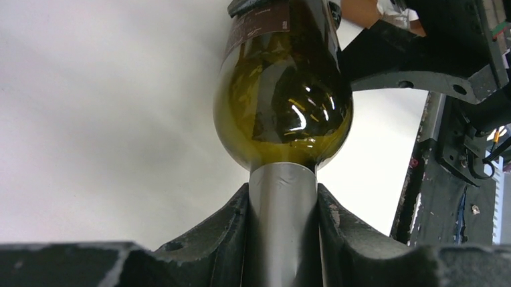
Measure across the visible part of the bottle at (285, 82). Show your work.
Actual span ~ 6.6 cm
Edges: (220, 82), (347, 82)
Span in the image = 347 - 220 = 127 px
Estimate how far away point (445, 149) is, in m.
0.334
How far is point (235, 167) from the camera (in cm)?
23.1
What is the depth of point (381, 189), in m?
0.290
